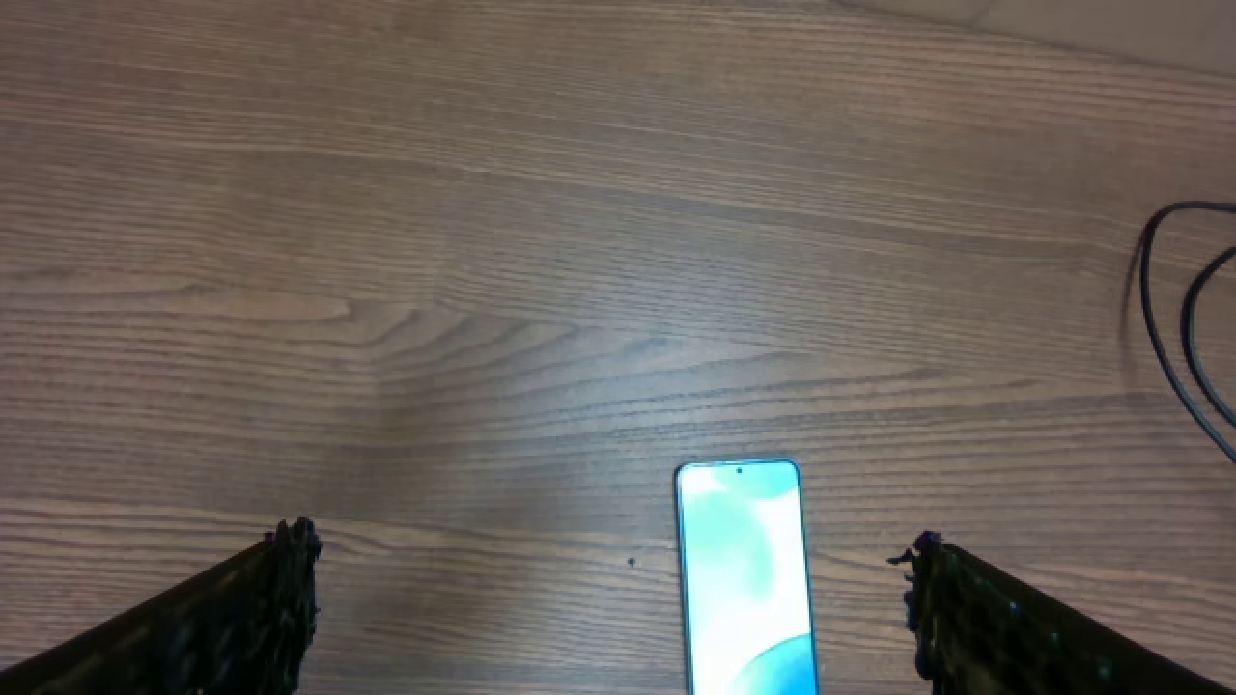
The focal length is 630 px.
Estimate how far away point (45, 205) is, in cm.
34.5
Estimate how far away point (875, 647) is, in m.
0.376
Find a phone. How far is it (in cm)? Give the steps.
Position in the image: (740, 495)
Endpoints: (682, 583), (807, 575)
Size in the image = √((807 - 682)² + (583 - 575)²) = 125 px
Physical size ≈ 7.5 cm
Distance = focal length × physical size / size in the image = 630 × 7.5 / 125 = 37.8 cm
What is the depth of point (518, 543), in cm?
35.4
